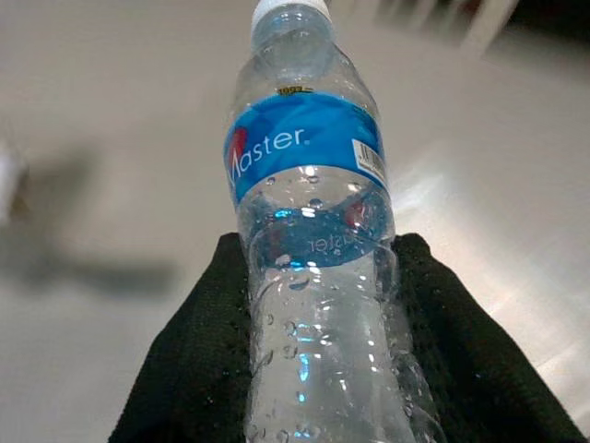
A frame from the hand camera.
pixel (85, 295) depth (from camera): 7.8 inches
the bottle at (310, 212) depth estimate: 3.5 inches
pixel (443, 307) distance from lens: 2.8 inches
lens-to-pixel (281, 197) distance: 3.6 inches
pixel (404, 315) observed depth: 3.2 inches
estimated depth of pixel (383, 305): 3.1 inches
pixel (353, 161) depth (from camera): 3.9 inches
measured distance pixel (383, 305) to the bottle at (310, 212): 1.1 inches
